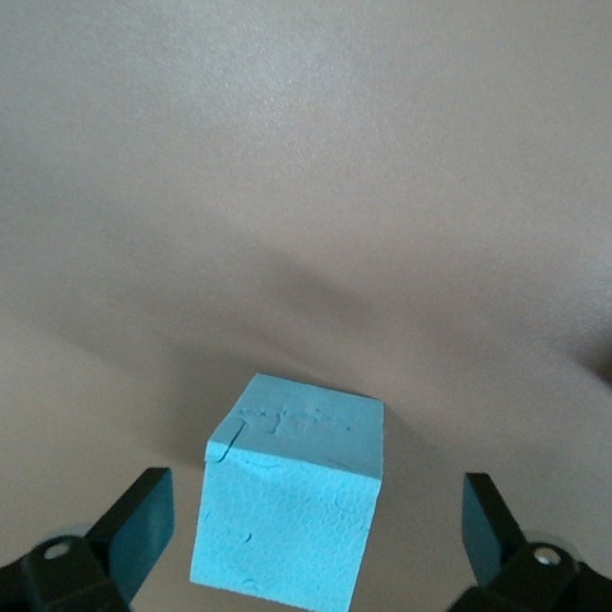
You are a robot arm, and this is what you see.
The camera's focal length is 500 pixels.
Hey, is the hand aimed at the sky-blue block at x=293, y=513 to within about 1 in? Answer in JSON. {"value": true}
